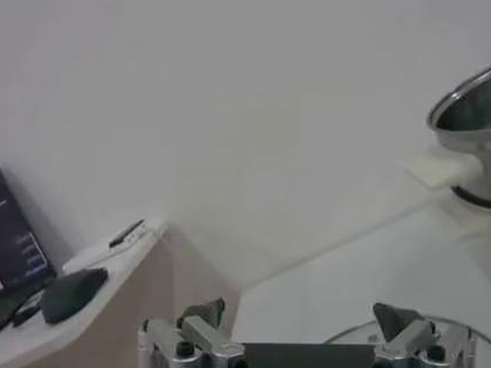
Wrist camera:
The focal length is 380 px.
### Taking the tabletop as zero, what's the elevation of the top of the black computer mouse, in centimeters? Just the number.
24.0

